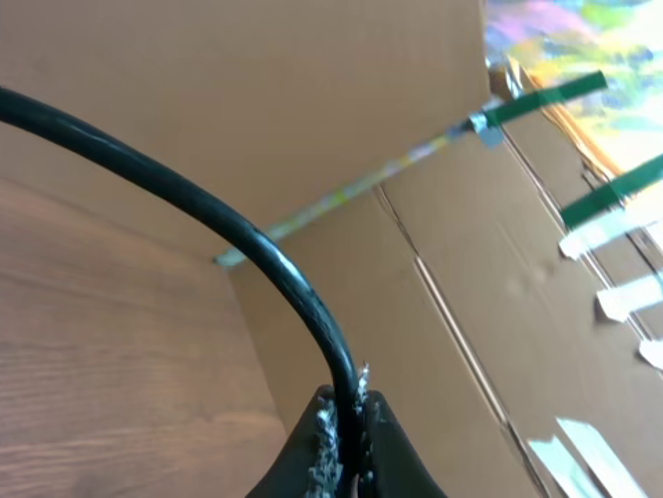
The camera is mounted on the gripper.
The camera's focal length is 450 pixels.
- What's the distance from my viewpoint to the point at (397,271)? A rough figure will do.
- about 1.01 m
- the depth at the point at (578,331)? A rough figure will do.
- about 0.85 m
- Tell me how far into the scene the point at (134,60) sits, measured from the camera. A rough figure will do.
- about 0.58 m
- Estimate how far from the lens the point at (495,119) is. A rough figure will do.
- about 1.02 m
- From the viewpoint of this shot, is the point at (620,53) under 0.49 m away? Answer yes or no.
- no
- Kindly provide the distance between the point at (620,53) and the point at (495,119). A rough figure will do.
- about 0.30 m
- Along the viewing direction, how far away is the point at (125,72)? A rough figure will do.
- about 0.59 m
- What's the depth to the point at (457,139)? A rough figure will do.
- about 1.04 m
